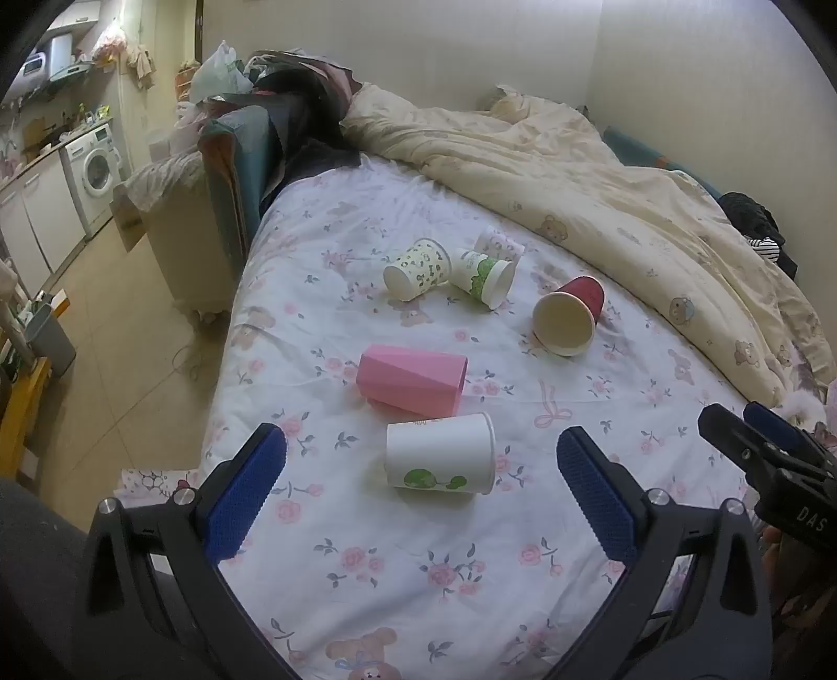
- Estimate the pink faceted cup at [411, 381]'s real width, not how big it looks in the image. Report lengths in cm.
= 6
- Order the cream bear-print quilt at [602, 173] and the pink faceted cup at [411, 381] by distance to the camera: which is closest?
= pink faceted cup
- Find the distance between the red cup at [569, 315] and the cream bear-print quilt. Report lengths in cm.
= 76
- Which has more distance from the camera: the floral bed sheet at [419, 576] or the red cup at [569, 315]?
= red cup
